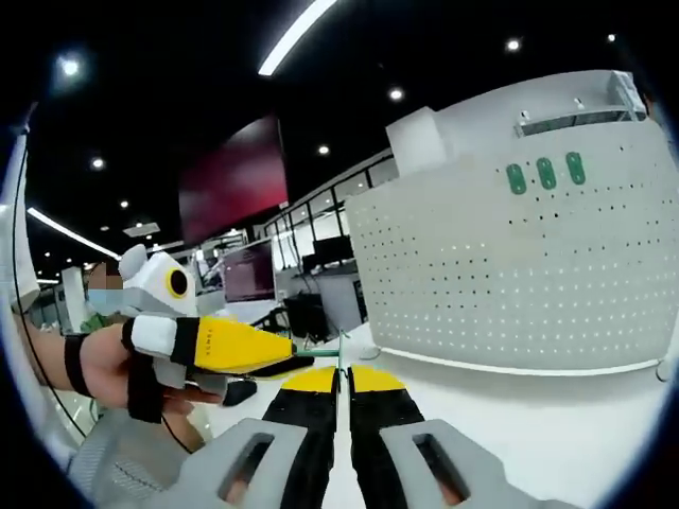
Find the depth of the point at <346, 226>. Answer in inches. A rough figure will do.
187 inches

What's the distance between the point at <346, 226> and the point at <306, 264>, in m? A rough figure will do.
1.94 metres

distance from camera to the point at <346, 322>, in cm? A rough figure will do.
244 centimetres

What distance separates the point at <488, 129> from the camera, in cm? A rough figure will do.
189 centimetres

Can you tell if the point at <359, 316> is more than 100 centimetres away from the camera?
yes

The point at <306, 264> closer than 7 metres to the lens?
yes

